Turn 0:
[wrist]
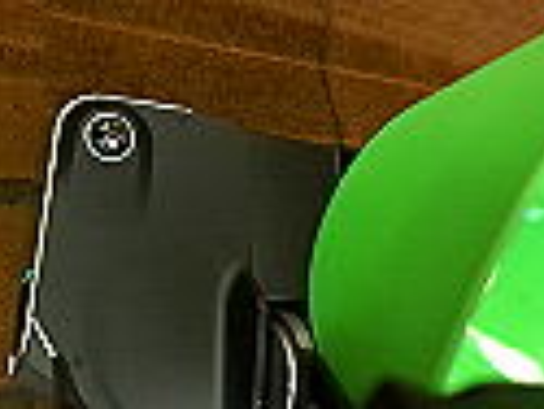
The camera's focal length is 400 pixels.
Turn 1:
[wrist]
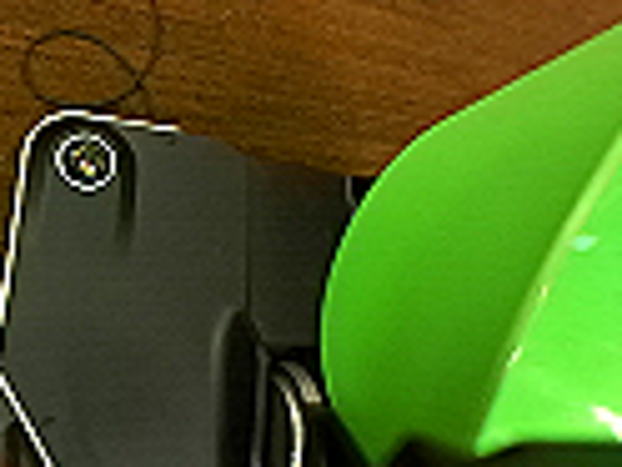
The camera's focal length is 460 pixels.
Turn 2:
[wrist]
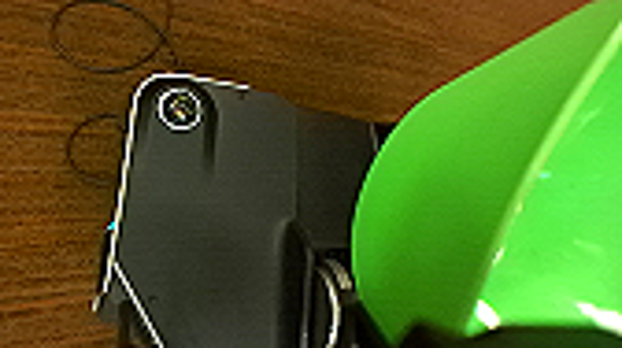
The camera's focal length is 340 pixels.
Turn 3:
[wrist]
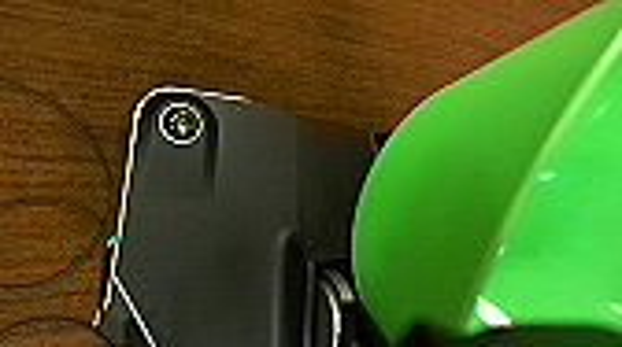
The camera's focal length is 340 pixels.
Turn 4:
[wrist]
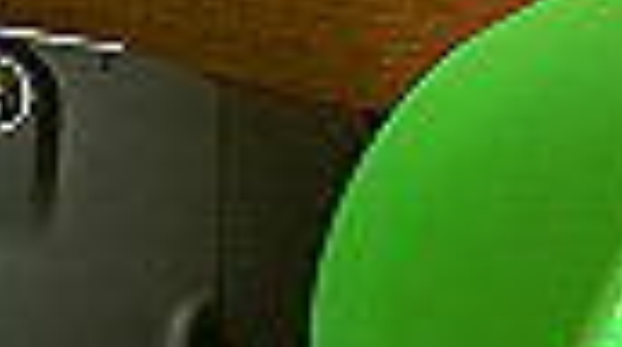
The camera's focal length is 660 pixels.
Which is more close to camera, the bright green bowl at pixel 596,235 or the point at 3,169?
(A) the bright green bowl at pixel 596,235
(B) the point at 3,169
A
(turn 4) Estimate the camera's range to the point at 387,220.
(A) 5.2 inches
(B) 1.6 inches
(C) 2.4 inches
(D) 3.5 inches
A
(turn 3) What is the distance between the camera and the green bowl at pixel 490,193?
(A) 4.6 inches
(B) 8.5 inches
A
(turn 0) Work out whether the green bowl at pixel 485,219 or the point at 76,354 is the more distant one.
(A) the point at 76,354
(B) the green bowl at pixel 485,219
A
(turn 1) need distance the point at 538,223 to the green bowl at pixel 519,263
0.4 inches
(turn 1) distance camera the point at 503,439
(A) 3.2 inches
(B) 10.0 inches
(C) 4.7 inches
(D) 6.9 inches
D
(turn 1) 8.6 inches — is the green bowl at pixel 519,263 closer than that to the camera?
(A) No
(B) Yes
B
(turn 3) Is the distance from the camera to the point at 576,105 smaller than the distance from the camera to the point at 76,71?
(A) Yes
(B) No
A
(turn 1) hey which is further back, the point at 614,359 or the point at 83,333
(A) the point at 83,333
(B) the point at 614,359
A
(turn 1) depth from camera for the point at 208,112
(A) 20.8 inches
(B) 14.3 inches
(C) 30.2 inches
C
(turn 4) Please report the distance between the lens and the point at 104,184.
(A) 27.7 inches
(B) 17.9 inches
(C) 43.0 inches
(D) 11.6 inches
B
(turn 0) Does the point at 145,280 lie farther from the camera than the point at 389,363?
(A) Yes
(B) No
A
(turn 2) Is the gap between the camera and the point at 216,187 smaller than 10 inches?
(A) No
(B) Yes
A
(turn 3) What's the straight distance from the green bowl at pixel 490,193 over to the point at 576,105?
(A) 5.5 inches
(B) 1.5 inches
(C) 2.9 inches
B
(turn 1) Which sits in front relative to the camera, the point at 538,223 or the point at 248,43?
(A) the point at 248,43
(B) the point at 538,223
B
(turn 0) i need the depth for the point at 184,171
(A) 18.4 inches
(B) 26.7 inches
A
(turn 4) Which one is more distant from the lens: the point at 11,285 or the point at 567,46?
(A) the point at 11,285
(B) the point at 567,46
A
